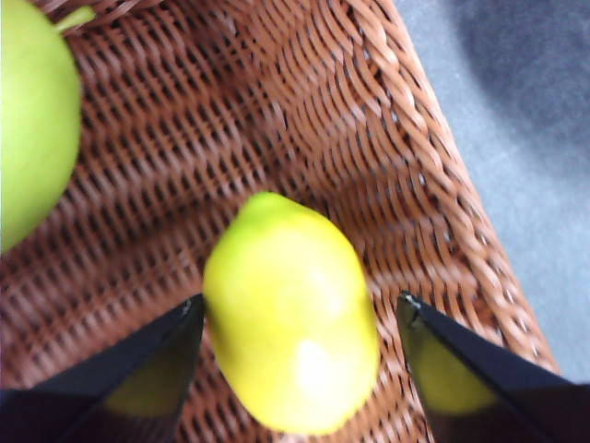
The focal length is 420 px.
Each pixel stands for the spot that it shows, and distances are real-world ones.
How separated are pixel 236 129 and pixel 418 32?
0.334ft

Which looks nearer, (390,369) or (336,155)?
(336,155)

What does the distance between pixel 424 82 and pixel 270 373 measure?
105 millimetres

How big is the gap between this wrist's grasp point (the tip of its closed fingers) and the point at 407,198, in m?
0.055

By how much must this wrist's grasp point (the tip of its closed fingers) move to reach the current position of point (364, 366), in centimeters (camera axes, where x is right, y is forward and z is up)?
(2.0, 0.1, -1.9)

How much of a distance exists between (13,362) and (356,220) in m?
0.144

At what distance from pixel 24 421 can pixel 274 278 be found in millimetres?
78

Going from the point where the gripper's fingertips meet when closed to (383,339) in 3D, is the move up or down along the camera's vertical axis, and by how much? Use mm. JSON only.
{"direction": "down", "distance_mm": 24}

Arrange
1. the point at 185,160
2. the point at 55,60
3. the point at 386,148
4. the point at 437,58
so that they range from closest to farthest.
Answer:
the point at 55,60 < the point at 386,148 < the point at 185,160 < the point at 437,58

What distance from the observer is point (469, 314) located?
0.146m

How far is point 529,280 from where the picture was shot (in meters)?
0.217

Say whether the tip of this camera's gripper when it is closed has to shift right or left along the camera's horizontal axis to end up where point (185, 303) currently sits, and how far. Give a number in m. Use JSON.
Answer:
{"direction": "left", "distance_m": 0.033}

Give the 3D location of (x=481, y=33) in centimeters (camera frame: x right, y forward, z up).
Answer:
(9.0, 21.0, 9.4)

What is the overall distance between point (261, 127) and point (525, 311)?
123 mm

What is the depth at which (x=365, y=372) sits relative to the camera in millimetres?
134

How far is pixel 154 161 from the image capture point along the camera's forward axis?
17.2 cm

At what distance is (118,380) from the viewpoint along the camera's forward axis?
82mm

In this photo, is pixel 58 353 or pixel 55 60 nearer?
pixel 55 60

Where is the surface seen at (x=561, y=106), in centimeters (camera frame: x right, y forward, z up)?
(13.6, 22.0, 6.0)

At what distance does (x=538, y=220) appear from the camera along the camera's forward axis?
218 millimetres

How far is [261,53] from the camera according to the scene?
0.587 ft

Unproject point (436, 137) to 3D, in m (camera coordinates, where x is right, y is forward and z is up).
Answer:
(0.045, 0.140, 0.028)

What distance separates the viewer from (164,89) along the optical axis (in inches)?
6.84

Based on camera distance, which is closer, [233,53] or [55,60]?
[55,60]

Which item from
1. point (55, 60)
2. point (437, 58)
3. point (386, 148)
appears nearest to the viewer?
point (55, 60)

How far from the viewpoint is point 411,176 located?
0.485ft

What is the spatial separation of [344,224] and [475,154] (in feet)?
0.276
